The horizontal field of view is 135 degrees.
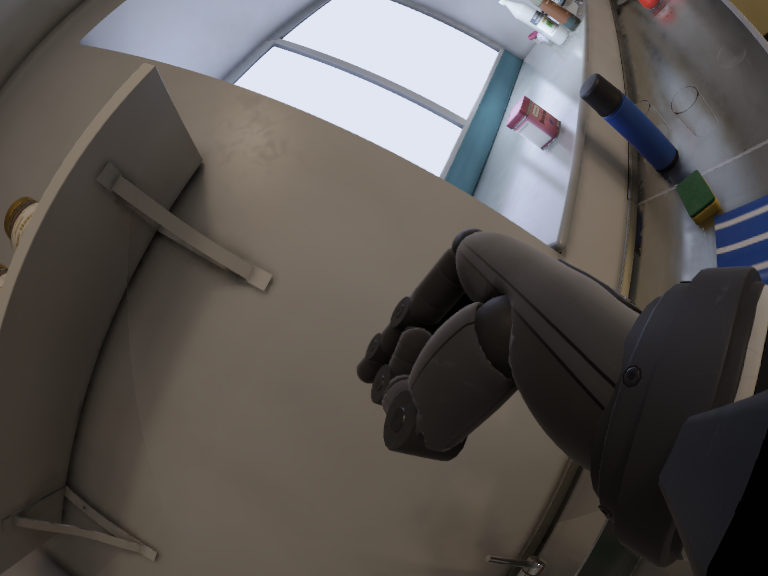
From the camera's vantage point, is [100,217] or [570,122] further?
[570,122]

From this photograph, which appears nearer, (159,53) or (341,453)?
(341,453)

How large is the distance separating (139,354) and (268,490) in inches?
9.92

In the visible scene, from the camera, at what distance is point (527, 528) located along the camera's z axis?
41.5 centimetres

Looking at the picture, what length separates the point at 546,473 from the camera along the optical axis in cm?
43.8

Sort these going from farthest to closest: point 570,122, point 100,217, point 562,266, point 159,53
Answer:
point 159,53 > point 570,122 > point 100,217 > point 562,266

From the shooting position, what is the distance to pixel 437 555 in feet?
1.25

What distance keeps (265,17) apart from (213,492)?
5.493 feet

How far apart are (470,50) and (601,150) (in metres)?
1.31

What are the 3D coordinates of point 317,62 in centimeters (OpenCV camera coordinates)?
(-30.3, -102.8, 122.3)

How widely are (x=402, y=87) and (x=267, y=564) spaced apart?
159.5 centimetres

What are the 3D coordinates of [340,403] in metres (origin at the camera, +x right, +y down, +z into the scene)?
(-0.056, 0.148, 0.397)

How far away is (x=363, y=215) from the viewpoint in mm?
445

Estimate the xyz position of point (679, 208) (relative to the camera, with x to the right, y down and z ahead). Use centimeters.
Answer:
(58.1, -15.6, 44.2)

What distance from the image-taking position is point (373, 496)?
0.38m

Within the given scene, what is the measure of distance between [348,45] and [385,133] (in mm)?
583

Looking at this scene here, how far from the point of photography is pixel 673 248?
1.432ft

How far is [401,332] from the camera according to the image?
0.507 ft

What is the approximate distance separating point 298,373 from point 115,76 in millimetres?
680

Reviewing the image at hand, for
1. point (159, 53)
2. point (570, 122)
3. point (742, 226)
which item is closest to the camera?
point (742, 226)

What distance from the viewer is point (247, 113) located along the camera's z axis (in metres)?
0.44

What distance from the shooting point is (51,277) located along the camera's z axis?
0.21 metres

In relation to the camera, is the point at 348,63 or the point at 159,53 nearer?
the point at 159,53
